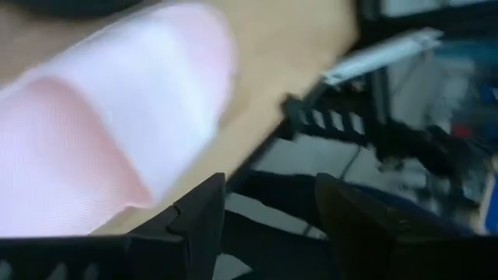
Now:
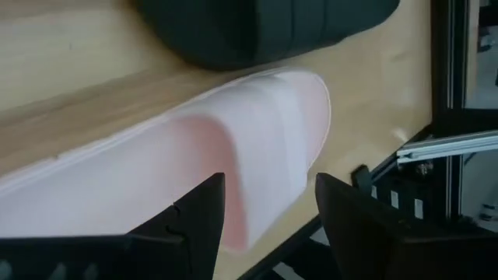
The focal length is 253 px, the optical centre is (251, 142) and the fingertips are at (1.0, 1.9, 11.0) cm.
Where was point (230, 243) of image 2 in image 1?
[134, 199]
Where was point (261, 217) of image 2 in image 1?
[160, 172]
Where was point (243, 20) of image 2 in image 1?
out of view
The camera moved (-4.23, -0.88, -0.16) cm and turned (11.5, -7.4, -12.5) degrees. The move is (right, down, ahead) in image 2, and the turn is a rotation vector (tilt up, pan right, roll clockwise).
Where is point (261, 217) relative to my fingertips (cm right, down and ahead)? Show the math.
Match in image 1: (160, 172)
Lens distortion: small
With the camera's turn undone = (160, 172) rotated by (-11.5, 7.4, 12.5) degrees = (183, 206)
Shift in x = 183 − 261 = -78 px
Pixels from centre = 183 − 251 = -68 px
Depth = (focal length × move right − pixels from centre × move ahead) / shift = (253 × (-4.23) − (-68) × (-0.16)) / (-78) = (-1070.19 − 10.88) / (-78) = -1081.07 / (-78) = 13.9 cm
Right of the camera = (x − centre x) × depth / focal length = (261 − 251) × 13.9 / 253 = 0.5 cm
Down from the camera = (y − centre y) × depth / focal length = (217 − 142) × 13.9 / 253 = 4.1 cm
From the fingertips = (right, down, depth) − fingertips = (0.5, 4.1, 13.9) − (1.0, 1.9, 11.0) = (-0.5, 2.2, 2.9) cm
Would closing now pinch that exact spot? no
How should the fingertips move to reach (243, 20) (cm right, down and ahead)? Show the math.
Match in image 1: out of view, so can't triangulate
Depth by eye ≈ 14.6 cm
Right of the camera = (x − centre x) × depth / focal length = (243 − 251) × 14.6 / 253 = -0.5 cm
Down from the camera = (y − centre y) × depth / focal length = (20 − 142) × 14.6 / 253 = -7.0 cm
From the fingertips = (right, down, depth) − fingertips = (-0.5, -7.0, 14.6) − (1.0, 1.9, 11.0) = (-1.5, -8.9, 3.6) cm
Would closing now pinch that exact spot? no
